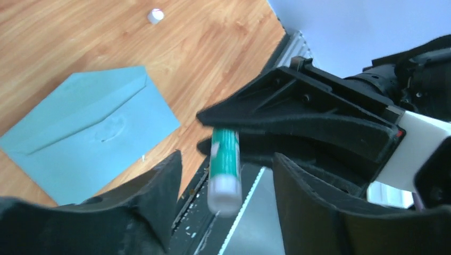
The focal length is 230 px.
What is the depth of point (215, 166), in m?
0.136
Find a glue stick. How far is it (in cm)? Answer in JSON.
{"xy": [224, 199], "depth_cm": 12.2}
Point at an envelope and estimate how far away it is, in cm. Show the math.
Location: (102, 119)
Edge pixels: (30, 176), (150, 80)
Apparent span = √((150 - 30)² + (176 - 80)²) = 154 px
Actual span ≈ 21.9 cm
Depth = focal length · actual span / apparent span = 230 · 21.9 / 154 = 32.7 cm
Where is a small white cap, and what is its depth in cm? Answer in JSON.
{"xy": [155, 16], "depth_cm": 40.2}
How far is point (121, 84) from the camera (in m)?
0.370
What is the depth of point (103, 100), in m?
0.355
